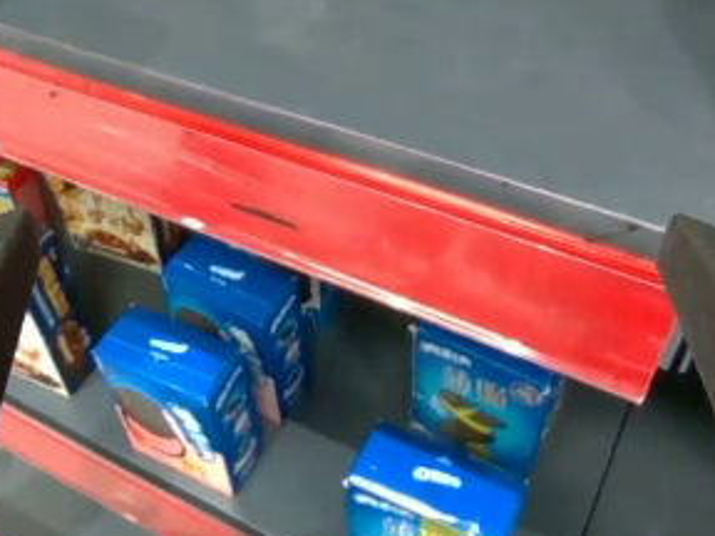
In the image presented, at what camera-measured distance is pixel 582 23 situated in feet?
0.97

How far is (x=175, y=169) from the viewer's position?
11.19 inches

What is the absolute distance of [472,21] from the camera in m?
0.30

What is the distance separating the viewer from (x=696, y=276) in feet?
0.38

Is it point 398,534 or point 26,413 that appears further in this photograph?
point 26,413

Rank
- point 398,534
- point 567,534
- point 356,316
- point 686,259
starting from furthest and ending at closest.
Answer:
point 356,316 → point 567,534 → point 398,534 → point 686,259

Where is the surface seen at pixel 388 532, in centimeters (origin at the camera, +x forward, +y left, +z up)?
(53.1, -1.9, -17.2)

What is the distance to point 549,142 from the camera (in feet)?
0.83

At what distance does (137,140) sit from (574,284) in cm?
15.6

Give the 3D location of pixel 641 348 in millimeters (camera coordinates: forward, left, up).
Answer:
(237, -80, -23)

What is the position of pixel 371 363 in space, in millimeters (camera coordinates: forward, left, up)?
(696, -10, -82)

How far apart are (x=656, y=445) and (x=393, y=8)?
0.47 meters

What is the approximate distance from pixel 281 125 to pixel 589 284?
0.359ft

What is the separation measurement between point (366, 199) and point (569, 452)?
46.4 centimetres

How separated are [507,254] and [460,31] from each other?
0.321ft

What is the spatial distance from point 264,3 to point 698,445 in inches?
20.29

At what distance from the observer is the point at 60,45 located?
0.979ft

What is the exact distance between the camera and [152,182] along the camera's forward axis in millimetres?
291

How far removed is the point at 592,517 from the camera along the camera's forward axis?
62.2 cm

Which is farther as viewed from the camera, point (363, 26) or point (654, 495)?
point (654, 495)

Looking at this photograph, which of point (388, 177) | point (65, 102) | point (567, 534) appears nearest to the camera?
point (388, 177)

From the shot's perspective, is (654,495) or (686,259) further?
(654,495)

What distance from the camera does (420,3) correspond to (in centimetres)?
30.9
